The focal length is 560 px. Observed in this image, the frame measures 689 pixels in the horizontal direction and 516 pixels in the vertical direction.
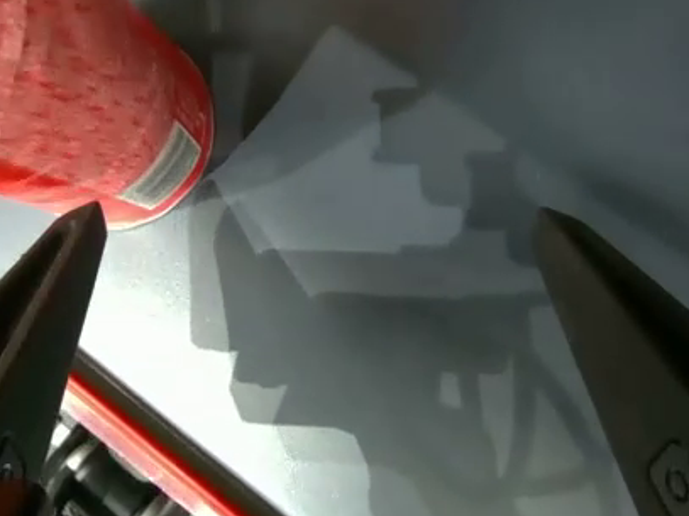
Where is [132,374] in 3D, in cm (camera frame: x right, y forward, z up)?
(-7.1, 18.0, -4.0)

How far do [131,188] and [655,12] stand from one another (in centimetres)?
18.6

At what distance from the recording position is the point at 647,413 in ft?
0.301

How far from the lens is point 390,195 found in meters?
0.188

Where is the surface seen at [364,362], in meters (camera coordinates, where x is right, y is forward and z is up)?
(0.007, 0.183, -0.035)

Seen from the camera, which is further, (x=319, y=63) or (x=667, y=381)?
(x=319, y=63)

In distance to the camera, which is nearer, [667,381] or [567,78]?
[667,381]

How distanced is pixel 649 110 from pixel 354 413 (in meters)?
0.142

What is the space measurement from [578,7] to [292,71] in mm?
102

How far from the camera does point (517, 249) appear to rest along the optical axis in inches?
7.41

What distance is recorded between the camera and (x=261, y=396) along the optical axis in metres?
0.181

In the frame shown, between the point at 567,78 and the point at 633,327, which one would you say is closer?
the point at 633,327

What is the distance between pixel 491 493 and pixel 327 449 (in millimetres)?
53

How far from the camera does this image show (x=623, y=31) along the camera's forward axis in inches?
7.73

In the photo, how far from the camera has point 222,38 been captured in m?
0.190

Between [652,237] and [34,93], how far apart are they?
186mm

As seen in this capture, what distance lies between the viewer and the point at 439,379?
0.601 feet

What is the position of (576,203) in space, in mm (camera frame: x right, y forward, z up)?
(77, 191, 18)

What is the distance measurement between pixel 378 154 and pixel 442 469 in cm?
10.5

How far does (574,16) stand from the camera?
196 mm

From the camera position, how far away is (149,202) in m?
0.162
